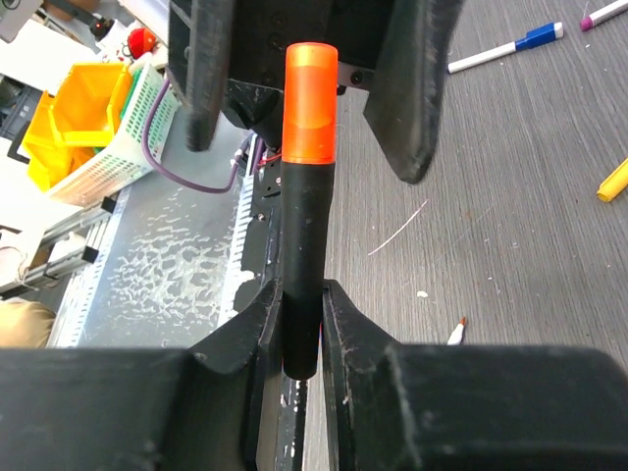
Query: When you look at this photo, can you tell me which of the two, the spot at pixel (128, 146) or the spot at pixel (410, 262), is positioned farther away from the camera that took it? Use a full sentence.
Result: Of the spot at pixel (128, 146) and the spot at pixel (410, 262), the more distant from the viewpoint is the spot at pixel (128, 146).
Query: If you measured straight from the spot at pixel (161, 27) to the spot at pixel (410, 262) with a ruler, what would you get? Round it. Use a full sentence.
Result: A straight line from the spot at pixel (161, 27) to the spot at pixel (410, 262) would be 0.35 metres long.
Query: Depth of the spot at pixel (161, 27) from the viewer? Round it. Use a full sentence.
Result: The estimated depth of the spot at pixel (161, 27) from the camera is 0.40 metres.
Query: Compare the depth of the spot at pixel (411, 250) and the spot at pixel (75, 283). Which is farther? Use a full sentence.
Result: Of the spot at pixel (411, 250) and the spot at pixel (75, 283), the more distant from the viewpoint is the spot at pixel (75, 283).
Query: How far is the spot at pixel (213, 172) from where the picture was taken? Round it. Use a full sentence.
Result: The spot at pixel (213, 172) is at a depth of 0.63 metres.
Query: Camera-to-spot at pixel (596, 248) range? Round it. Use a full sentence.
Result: The distance from the camera to the spot at pixel (596, 248) comes out to 0.28 metres.
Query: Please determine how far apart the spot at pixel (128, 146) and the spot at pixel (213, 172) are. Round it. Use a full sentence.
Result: Measured in 3D, the distance from the spot at pixel (128, 146) to the spot at pixel (213, 172) is 0.19 metres.
